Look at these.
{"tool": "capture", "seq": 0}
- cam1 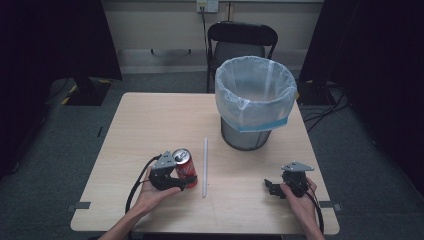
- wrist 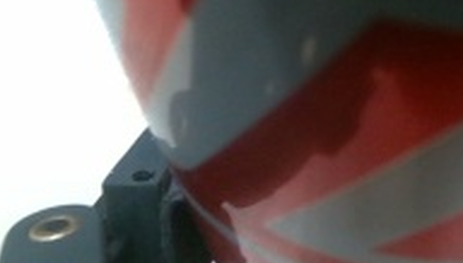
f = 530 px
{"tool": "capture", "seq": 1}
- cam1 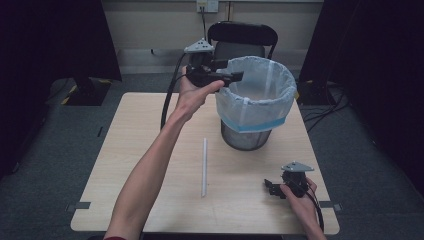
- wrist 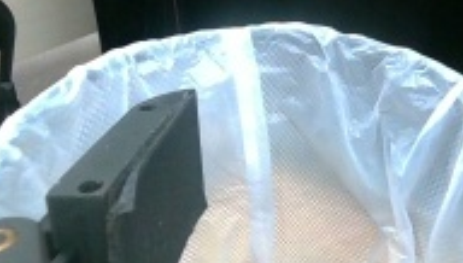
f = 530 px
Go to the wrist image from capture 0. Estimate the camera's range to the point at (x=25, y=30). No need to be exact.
around 21cm
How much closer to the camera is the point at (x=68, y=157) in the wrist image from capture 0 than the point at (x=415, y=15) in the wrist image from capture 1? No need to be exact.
95cm
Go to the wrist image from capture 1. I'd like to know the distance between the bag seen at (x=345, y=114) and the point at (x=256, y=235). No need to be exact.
around 12cm
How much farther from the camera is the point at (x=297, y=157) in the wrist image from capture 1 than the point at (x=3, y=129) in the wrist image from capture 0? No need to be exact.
16cm
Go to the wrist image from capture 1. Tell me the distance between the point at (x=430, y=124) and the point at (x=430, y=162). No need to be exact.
around 2cm
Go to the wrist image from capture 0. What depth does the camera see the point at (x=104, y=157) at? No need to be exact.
around 18cm
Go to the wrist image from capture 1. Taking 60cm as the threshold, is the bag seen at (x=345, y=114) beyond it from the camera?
nope
